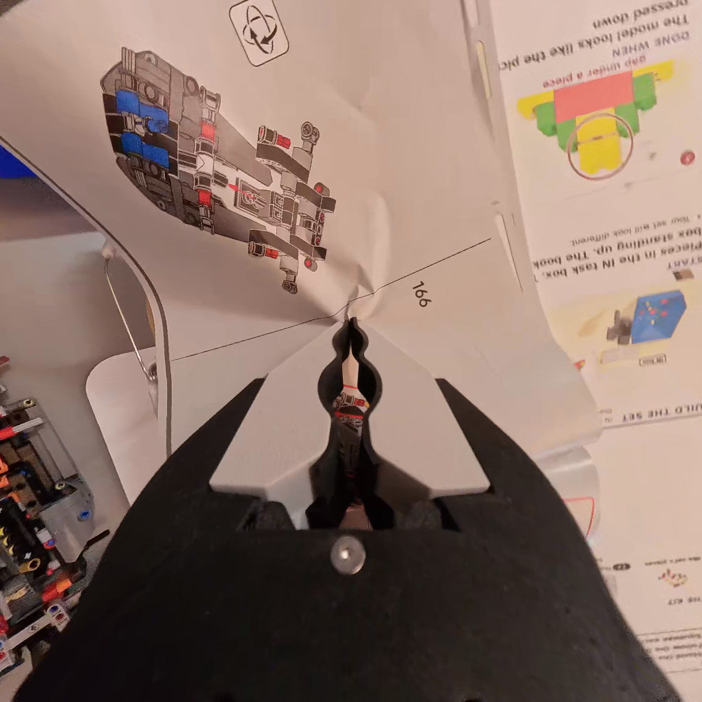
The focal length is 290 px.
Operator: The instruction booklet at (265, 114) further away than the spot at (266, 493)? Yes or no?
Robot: Yes.
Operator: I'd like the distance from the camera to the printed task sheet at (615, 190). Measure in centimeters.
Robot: 14.5 cm.
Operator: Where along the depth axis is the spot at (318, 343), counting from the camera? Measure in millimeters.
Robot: 113 mm.
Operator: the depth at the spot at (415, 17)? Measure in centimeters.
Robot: 12.1 cm.
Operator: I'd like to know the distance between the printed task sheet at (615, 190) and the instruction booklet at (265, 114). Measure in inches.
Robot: 6.6 in.
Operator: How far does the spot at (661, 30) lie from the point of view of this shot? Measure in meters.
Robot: 0.135 m.
